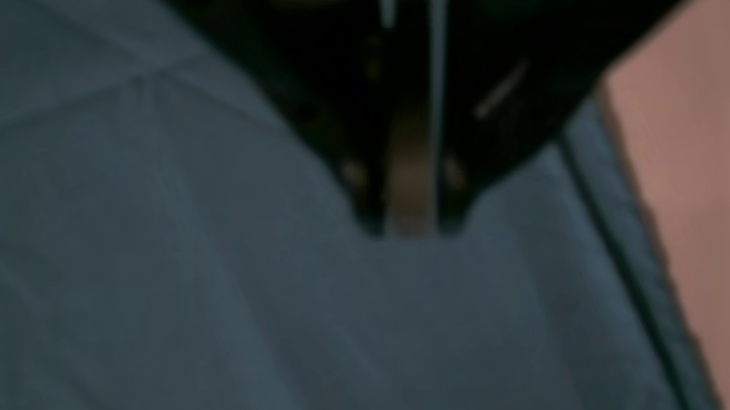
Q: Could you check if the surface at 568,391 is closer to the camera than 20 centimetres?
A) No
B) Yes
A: A) No
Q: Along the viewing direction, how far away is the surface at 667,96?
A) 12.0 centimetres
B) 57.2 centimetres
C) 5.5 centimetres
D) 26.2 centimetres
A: D) 26.2 centimetres
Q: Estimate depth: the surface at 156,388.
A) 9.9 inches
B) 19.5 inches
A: A) 9.9 inches
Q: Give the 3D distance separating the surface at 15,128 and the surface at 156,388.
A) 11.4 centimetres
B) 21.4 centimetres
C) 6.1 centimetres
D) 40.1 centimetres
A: A) 11.4 centimetres
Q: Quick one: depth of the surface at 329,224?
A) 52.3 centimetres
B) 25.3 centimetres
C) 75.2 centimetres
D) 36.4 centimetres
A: B) 25.3 centimetres
